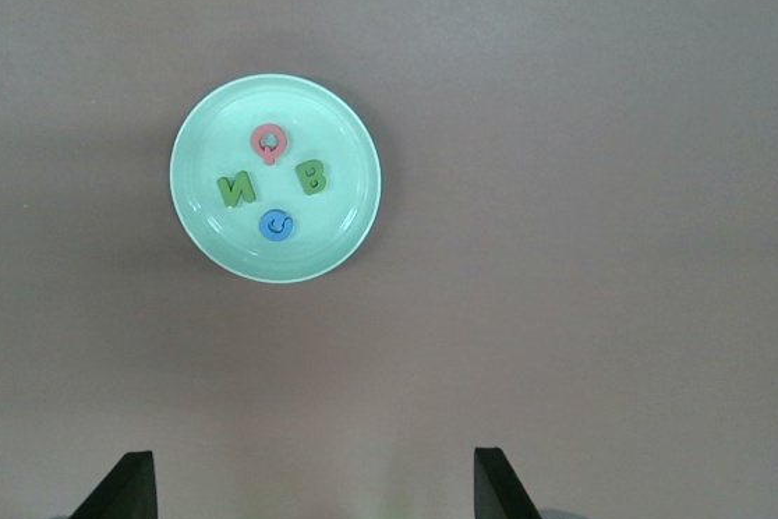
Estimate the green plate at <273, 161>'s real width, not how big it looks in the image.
19.6 centimeters
